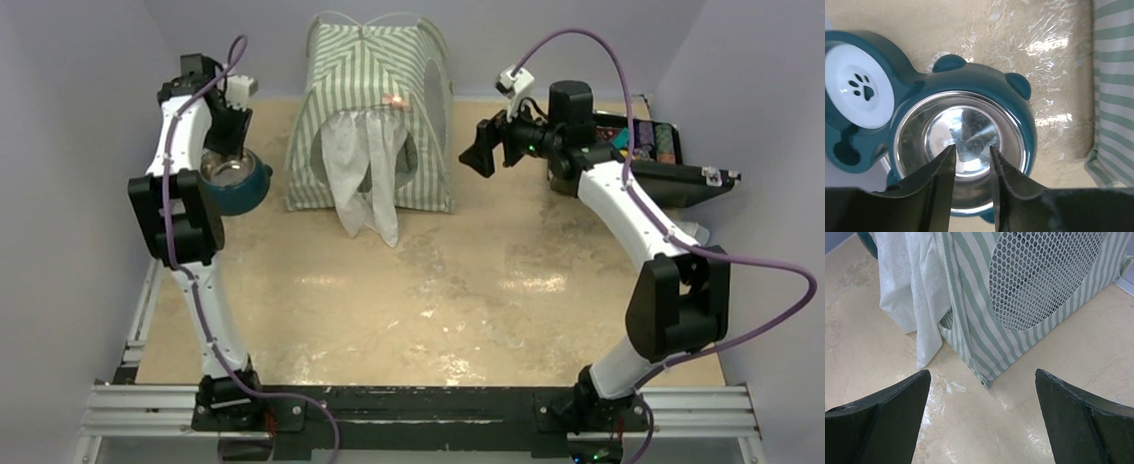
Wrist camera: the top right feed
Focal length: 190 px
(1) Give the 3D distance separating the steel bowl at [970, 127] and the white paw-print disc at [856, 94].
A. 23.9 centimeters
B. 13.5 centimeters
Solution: B.
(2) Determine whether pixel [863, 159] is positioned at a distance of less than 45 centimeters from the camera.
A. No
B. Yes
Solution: B.
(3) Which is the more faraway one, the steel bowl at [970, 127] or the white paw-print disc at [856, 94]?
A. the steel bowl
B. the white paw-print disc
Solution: B.
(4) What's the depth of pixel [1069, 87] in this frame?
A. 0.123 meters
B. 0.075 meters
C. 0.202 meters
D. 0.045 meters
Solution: C.
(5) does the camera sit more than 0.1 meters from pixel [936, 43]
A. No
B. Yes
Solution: B.
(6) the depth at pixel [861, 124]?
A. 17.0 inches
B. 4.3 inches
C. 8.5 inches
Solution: C.
